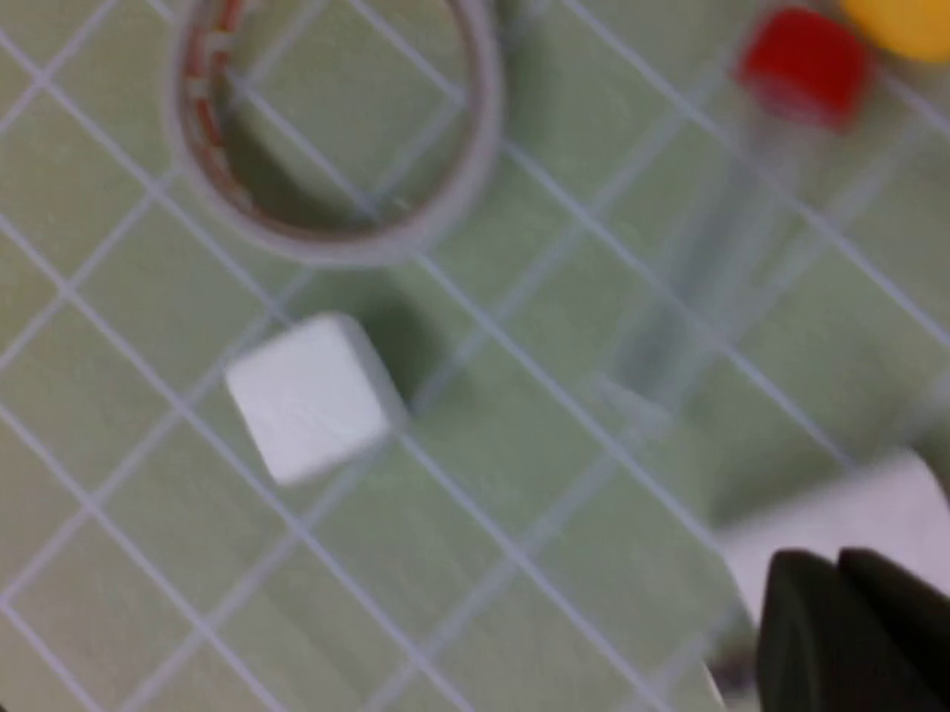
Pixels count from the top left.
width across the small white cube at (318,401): 4cm
